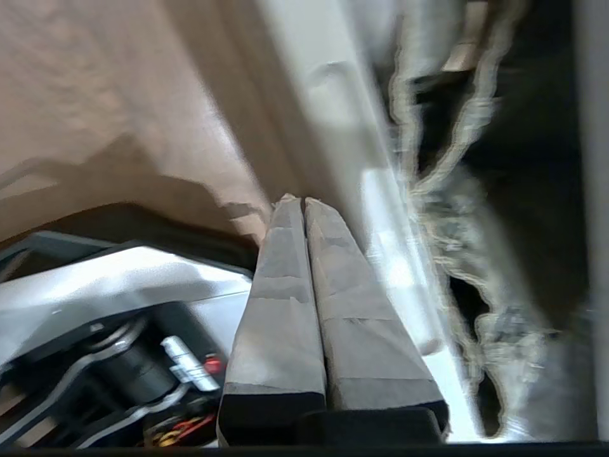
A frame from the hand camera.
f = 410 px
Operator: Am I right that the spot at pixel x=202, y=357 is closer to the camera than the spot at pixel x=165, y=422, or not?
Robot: Yes.
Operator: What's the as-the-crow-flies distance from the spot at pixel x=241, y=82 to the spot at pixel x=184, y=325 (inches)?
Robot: Around 16.4 inches.
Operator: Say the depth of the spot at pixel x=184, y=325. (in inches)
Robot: Around 23.2 inches.
